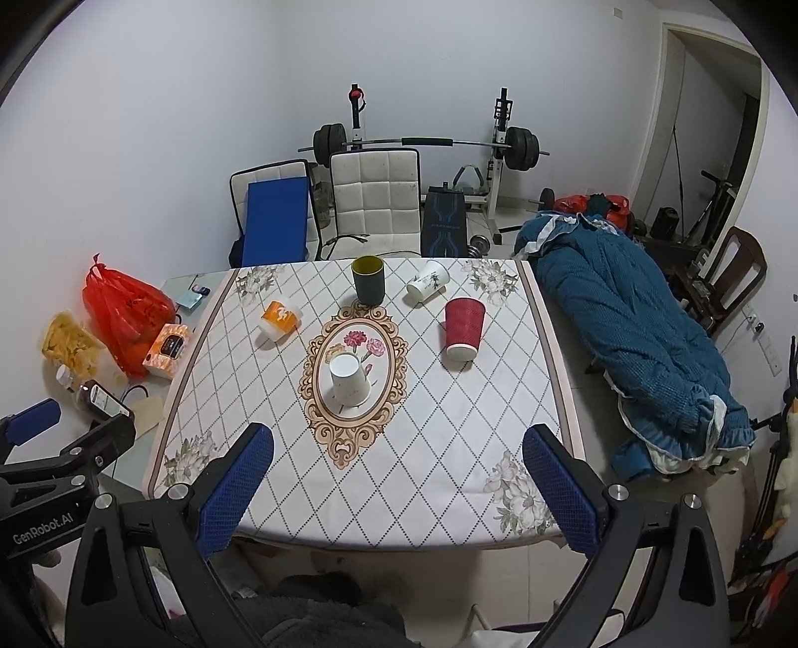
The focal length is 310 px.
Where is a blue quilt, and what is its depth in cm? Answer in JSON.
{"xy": [639, 339], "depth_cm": 96.8}
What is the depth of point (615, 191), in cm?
206.1
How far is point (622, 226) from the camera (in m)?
1.83
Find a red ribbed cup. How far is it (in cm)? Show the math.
Position in the image: (464, 329)
Edge pixels: (465, 297), (465, 361)
Apparent size = 361 − 297 = 64 px
Physical size ≈ 12.7 cm
Distance from the camera = focal length × physical size ÷ apparent size = 310 × 12.7 ÷ 64 = 61.5 cm
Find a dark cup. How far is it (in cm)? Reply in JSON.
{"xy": [368, 279], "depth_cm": 63.9}
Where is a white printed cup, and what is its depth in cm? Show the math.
Position in the image: (428, 283)
Edge pixels: (411, 297), (443, 266)
Apparent size = √((443 − 411)² + (297 − 266)²) = 45 px
Physical size ≈ 10.2 cm
Distance from the camera = focal length × physical size ÷ apparent size = 310 × 10.2 ÷ 45 = 70.3 cm
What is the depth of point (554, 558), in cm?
84.4
